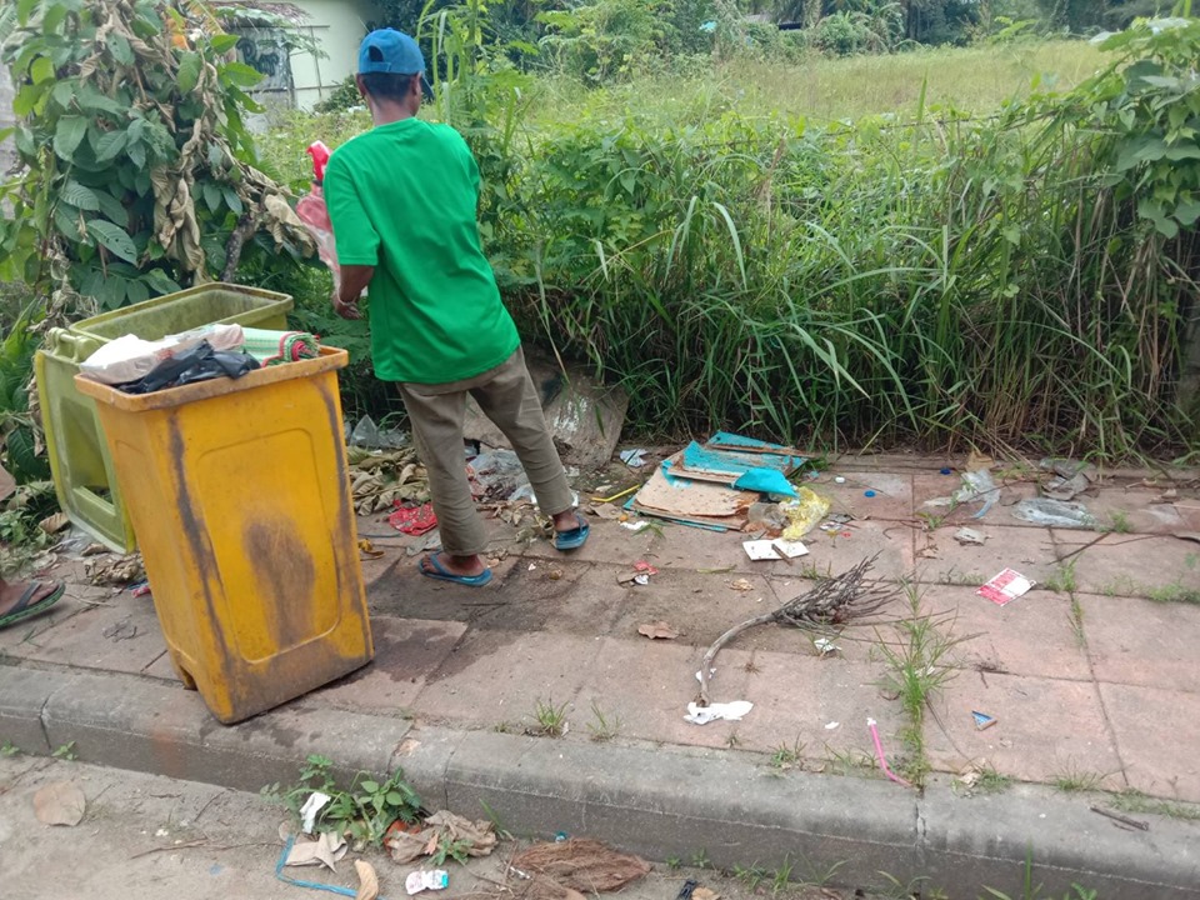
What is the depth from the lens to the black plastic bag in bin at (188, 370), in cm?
247.9
